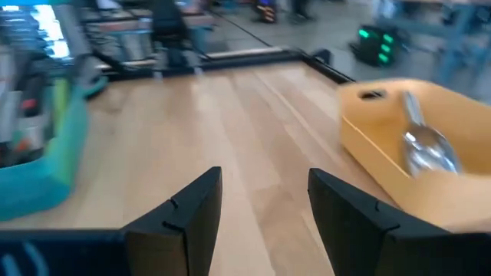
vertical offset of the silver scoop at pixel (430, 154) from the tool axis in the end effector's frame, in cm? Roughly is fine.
You'd move 6 centimeters down.

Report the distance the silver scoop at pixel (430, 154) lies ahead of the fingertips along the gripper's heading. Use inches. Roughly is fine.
The silver scoop at pixel (430, 154): 6 inches.

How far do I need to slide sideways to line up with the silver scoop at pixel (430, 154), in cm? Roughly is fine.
About 20 centimeters to the right, I think.

